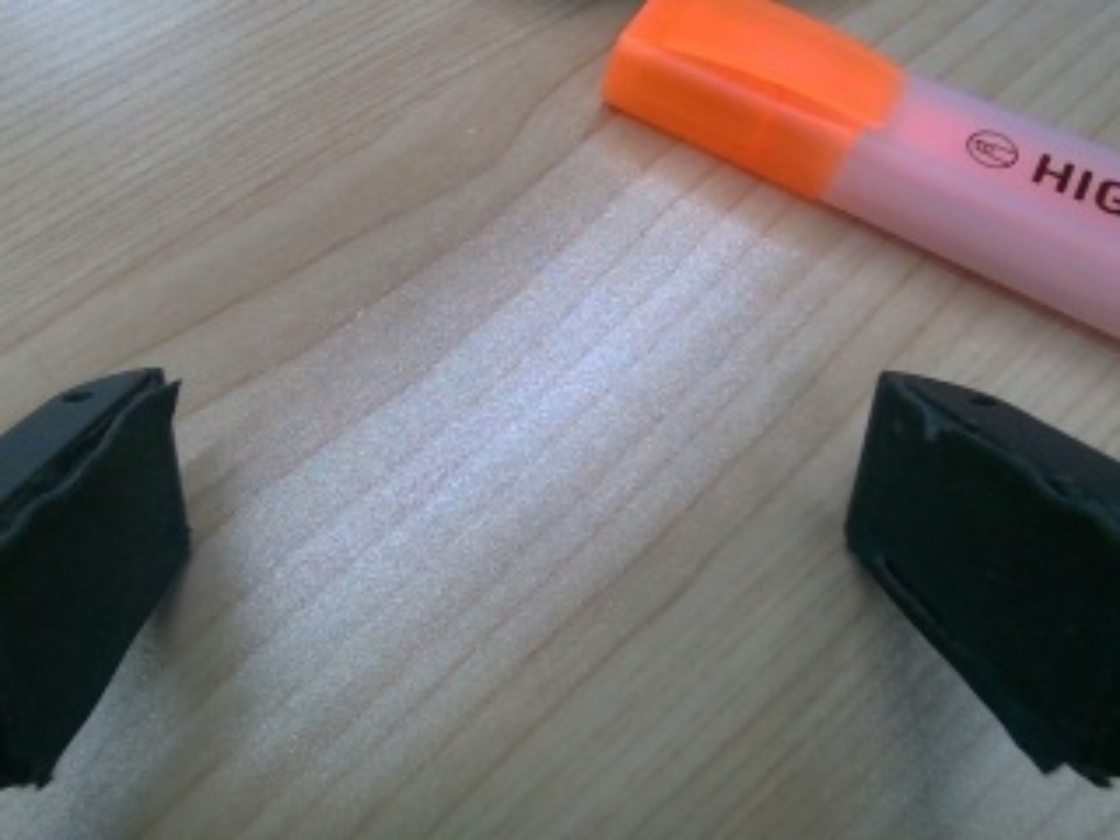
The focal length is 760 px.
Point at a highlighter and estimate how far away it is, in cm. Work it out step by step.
Location: (915, 166)
Edges: (900, 237), (964, 97)
Apparent size = sqrt((964 - 900)^2 + (237 - 97)^2) = 154 px
Physical size: about 2.3 cm
Distance from the camera = focal length * physical size / apparent size = 760 * 2.3 / 154 = 11.4 cm
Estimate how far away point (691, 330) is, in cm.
11.1
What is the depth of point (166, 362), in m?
0.108
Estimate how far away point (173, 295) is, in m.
0.113
